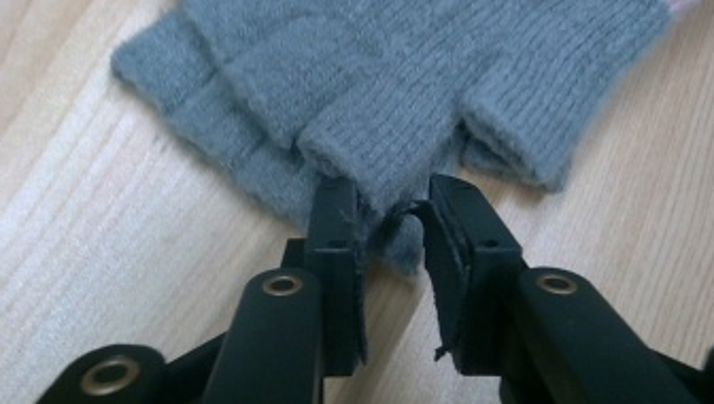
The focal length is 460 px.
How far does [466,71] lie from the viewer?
10.9 centimetres

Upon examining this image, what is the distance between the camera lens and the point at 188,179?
0.12 metres

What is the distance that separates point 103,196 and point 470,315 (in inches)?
3.56

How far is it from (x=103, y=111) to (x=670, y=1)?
0.15m

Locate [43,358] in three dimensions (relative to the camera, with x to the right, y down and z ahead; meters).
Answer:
(-0.068, 0.034, 0.099)

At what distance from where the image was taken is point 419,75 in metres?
0.11

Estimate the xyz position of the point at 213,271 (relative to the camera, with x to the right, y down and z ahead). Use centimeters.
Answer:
(-3.4, 1.7, 11.0)

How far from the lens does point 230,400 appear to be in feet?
0.17

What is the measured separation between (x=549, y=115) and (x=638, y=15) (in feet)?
0.12

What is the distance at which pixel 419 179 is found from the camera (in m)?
0.10

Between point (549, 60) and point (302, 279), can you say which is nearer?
point (302, 279)

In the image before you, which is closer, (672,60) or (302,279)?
(302,279)

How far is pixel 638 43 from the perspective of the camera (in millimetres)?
121

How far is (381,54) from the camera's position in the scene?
0.361 ft

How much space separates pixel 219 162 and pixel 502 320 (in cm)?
7.4

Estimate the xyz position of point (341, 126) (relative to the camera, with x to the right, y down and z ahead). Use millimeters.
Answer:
(-3, -16, 99)

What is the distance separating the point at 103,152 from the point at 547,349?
4.31 inches

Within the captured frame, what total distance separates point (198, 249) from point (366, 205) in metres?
0.04

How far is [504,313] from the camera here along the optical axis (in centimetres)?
7.8

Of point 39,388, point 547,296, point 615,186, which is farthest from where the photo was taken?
point 615,186

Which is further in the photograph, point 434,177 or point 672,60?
point 672,60

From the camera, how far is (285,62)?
0.342 feet

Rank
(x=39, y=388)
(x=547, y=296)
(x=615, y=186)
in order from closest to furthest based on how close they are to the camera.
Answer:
(x=547, y=296), (x=39, y=388), (x=615, y=186)
